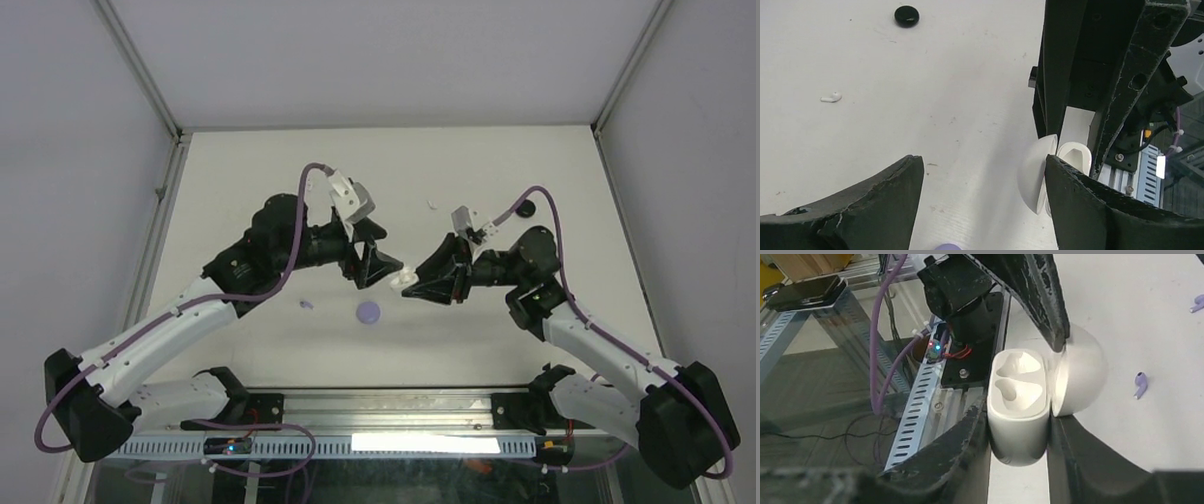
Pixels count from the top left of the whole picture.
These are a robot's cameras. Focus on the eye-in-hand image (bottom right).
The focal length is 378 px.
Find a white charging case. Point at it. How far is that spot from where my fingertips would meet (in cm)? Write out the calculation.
Where the fingertips would meet: at (1020, 403), depth ≈ 14.9 cm
White charging case: at (1020, 395), depth ≈ 12.3 cm
Forward = object depth - fingertip depth = 12.3 - 14.9 = -2.6 cm
Right of the fingertips ≈ 0.0 cm
Down from the fingertips ≈ -0.6 cm
Straight-line distance = sqrt(forward^2 + right^2 + down^2) = sqrt((-2.6)^2 + 0.0^2 + (-0.6)^2) = 2.7 cm
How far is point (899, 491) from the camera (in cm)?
4.1
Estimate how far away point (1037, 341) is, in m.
0.54
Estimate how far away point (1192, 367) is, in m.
0.44
